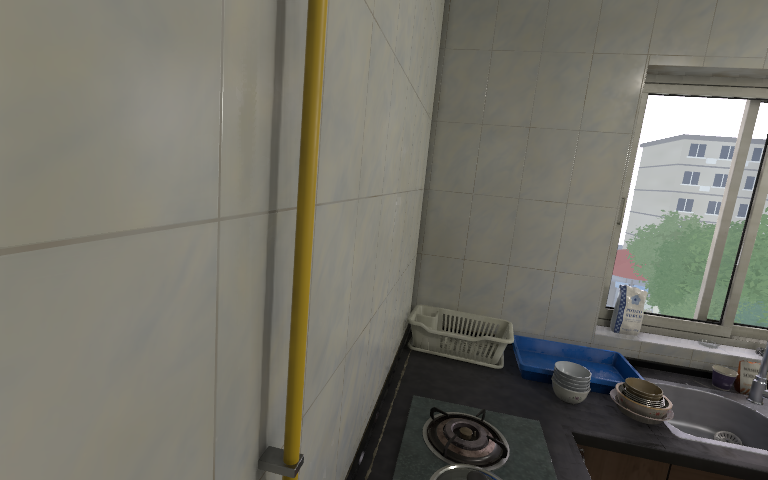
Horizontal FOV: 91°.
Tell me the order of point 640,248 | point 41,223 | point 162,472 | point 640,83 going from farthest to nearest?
point 640,248
point 640,83
point 162,472
point 41,223

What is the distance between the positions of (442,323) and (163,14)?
1.79 meters

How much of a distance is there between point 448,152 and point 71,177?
167.6cm

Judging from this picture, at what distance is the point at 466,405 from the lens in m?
1.28

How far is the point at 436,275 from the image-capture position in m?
1.85

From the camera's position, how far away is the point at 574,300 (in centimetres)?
173.5

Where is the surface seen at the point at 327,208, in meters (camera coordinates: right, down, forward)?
(-0.082, -0.045, 0.547)

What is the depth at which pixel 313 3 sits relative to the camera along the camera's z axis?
13.54 inches

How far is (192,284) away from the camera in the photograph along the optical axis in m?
0.28

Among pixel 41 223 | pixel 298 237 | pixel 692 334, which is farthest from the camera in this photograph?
pixel 692 334

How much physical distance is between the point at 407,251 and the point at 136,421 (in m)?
1.27

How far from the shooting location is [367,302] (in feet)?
2.92

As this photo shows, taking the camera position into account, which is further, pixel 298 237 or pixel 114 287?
pixel 298 237

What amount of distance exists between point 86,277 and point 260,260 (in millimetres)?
180

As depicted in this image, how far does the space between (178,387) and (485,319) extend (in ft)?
5.35

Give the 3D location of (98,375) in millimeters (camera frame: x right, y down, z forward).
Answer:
(-162, 77, 215)

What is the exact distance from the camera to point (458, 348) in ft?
5.48

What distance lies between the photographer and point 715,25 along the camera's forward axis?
4.844ft

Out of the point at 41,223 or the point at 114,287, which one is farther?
the point at 114,287

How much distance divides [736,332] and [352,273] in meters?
2.03

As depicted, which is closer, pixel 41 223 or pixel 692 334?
pixel 41 223

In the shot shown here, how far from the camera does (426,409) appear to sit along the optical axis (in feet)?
4.03

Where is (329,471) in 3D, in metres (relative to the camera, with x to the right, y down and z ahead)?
(-0.107, 0.455, 0.744)
